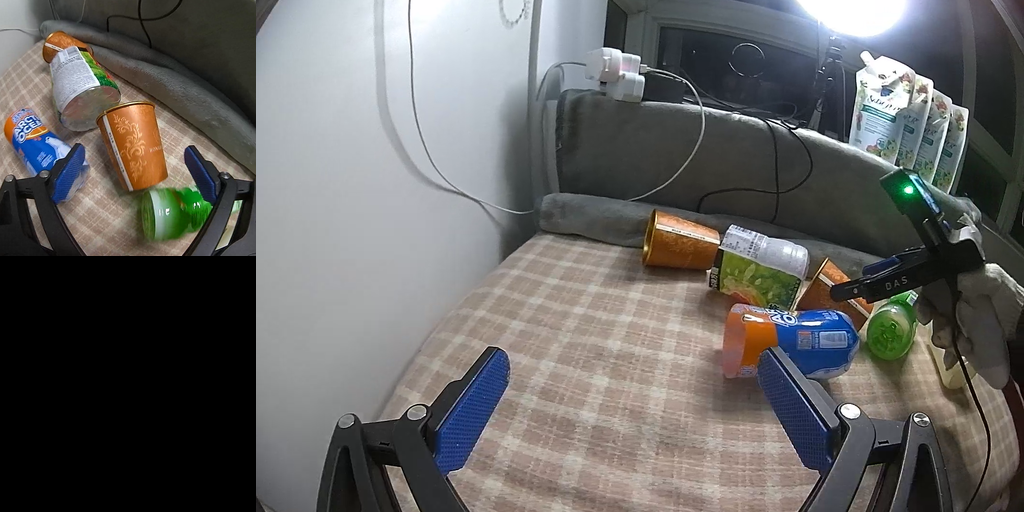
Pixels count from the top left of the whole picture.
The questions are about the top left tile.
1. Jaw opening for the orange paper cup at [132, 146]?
Something like 5.7cm.
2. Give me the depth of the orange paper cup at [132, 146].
Around 12.5cm.
